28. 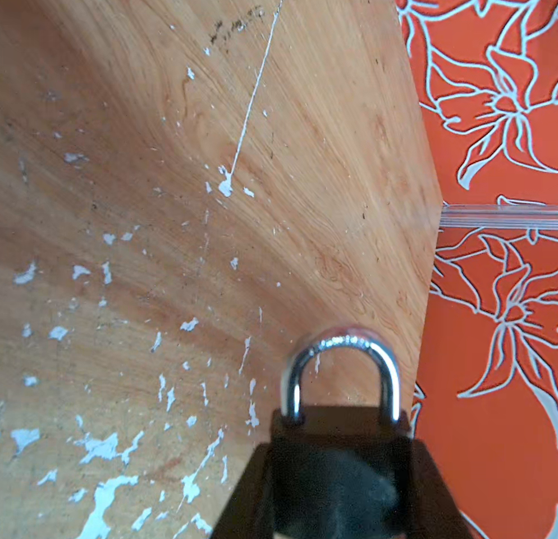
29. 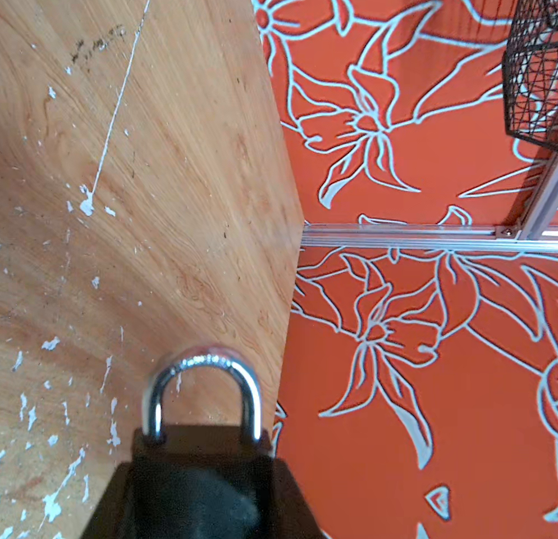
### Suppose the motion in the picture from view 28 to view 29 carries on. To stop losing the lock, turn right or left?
left

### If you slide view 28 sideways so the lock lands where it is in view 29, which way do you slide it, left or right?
left

